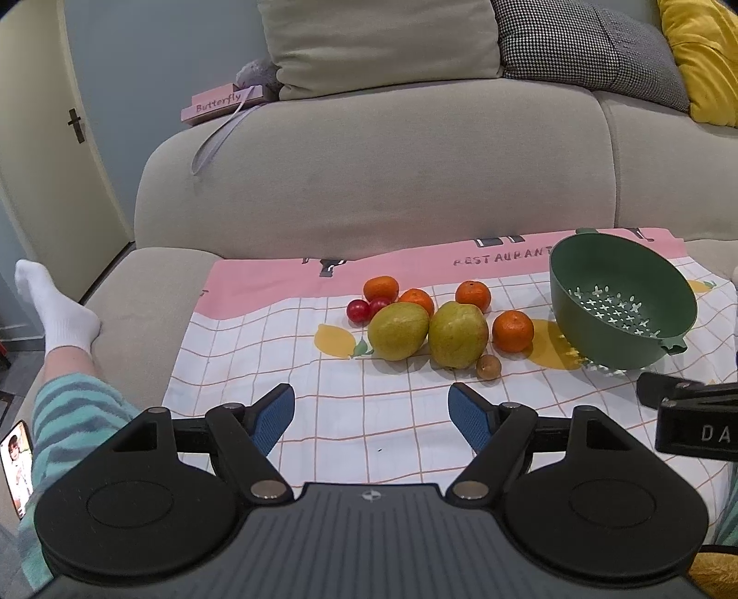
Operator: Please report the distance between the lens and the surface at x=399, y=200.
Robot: Estimated at 21.4 inches.
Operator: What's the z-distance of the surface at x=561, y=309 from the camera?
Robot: Around 12.4 inches.
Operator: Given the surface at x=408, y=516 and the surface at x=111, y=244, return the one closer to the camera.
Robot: Going with the surface at x=408, y=516.
